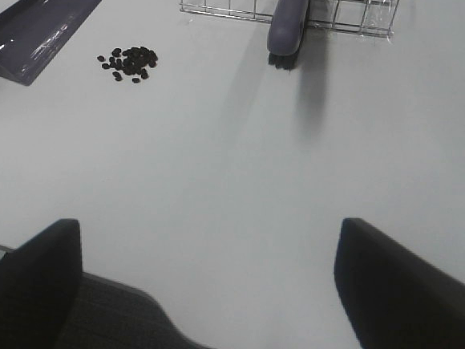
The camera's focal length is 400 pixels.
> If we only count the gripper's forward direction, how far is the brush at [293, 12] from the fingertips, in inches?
I'd say 10.6 in.
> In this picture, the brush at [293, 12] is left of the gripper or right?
right
